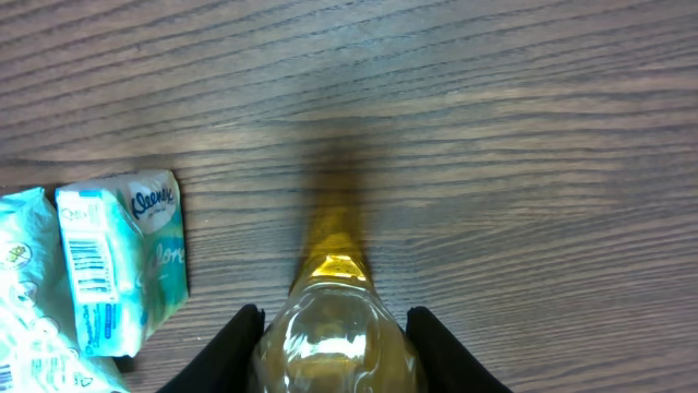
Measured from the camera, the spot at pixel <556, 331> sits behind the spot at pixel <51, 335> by 3.2 cm.
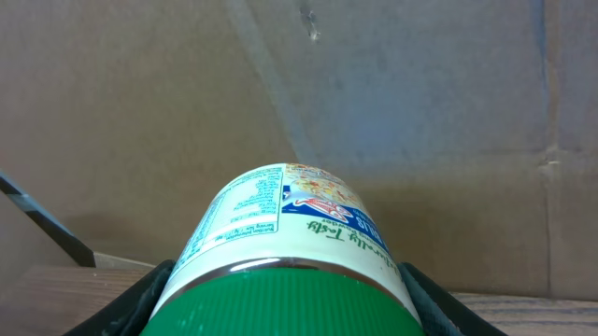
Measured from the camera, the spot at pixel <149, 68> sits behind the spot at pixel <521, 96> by 8.7 cm.
